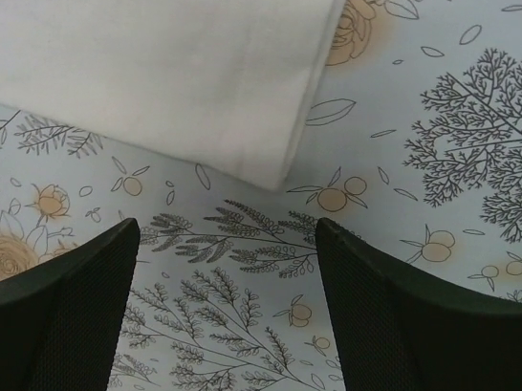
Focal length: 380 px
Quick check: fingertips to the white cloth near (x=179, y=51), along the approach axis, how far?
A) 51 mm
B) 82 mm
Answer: A)
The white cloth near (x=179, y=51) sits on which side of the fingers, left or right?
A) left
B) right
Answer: A)
